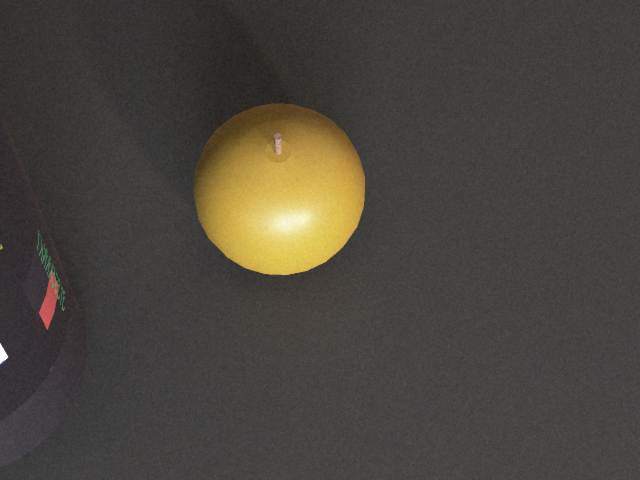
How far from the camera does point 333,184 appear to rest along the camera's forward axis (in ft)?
1.470

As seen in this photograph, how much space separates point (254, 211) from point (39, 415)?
0.097 meters

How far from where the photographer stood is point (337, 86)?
52.0cm

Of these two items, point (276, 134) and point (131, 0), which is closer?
point (276, 134)

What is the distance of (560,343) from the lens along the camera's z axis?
0.478 metres

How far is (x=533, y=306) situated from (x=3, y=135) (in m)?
0.217

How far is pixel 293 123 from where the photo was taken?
452 millimetres

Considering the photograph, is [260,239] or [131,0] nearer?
[260,239]

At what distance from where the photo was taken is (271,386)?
47.0 centimetres

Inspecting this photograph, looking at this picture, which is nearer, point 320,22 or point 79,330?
point 79,330

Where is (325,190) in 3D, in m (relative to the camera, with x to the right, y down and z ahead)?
(0.002, -0.016, 0.446)

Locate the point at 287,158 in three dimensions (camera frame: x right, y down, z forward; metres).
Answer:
(-0.011, -0.027, 0.445)

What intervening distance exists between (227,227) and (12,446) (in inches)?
3.99

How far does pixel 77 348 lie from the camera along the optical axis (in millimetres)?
455

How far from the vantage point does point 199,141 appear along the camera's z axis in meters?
0.510

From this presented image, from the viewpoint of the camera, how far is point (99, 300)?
0.482 metres

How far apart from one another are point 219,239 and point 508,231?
0.110 meters

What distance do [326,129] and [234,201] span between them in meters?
0.041

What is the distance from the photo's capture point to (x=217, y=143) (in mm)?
456

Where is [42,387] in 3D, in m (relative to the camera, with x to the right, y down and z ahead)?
(-0.088, 0.047, 0.430)

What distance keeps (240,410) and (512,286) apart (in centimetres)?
10.8
